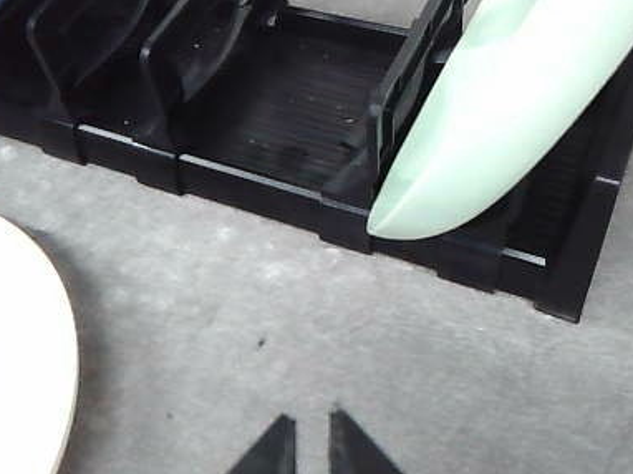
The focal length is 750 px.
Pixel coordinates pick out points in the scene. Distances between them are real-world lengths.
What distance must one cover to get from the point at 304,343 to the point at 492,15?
15.6cm

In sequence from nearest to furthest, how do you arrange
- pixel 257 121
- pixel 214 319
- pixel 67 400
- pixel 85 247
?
pixel 67 400 < pixel 214 319 < pixel 85 247 < pixel 257 121

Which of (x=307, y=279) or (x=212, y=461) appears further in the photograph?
(x=307, y=279)

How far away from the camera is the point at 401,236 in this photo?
228 millimetres

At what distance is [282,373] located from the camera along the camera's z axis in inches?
10.98

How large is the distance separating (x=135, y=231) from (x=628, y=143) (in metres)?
0.201

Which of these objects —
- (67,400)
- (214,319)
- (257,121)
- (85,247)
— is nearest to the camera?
(67,400)

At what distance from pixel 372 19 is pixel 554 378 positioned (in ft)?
0.697

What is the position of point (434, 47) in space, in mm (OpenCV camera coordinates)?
(47, -76, 304)

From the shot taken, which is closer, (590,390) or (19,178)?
(590,390)

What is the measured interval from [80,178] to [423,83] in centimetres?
16.2

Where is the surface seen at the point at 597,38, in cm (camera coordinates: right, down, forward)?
(6.0, -4.2, 16.3)

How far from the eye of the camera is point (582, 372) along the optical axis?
26.6cm

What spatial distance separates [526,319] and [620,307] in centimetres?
3.4

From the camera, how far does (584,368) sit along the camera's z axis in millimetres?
266

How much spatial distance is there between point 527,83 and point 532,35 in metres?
0.011

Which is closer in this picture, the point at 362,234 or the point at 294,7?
the point at 362,234

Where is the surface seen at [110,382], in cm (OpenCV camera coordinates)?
(-7.9, 5.6, 28.6)

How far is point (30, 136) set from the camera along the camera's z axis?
1.176ft

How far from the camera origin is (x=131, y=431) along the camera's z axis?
27.3 cm

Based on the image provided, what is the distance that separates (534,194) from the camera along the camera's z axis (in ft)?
0.862

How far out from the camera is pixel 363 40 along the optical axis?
0.365 m

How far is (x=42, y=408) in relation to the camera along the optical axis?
0.270 metres
